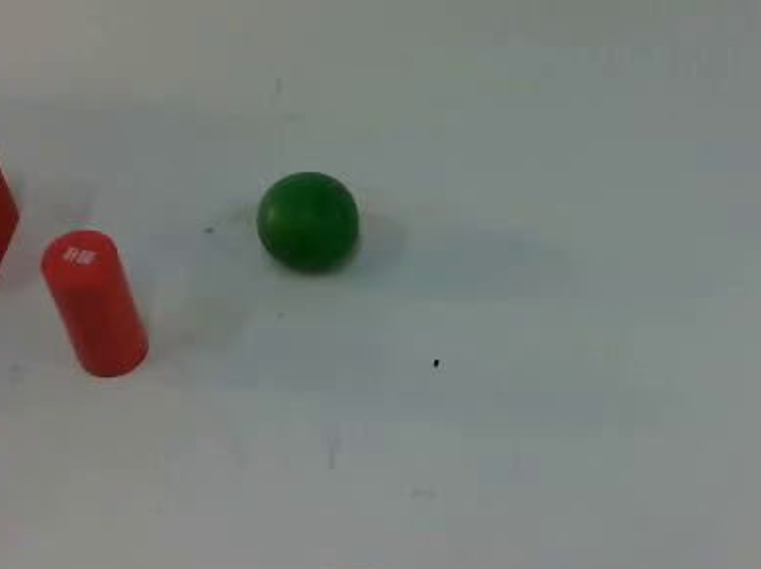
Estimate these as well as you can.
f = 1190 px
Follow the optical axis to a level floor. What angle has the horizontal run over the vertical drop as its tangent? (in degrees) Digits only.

43

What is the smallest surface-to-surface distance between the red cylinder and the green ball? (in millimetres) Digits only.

62

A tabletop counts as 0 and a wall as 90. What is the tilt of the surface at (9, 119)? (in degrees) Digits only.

0

